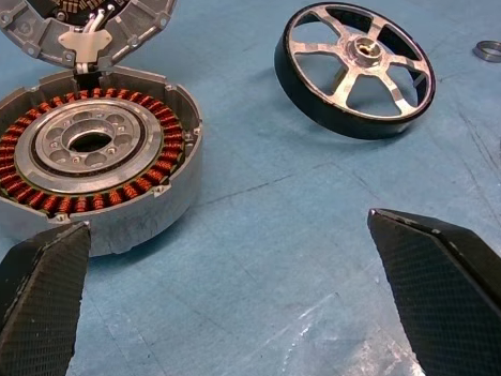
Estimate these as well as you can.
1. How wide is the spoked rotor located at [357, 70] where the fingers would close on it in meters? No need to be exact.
0.08 m
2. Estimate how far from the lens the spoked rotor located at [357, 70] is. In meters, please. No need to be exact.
0.21 m
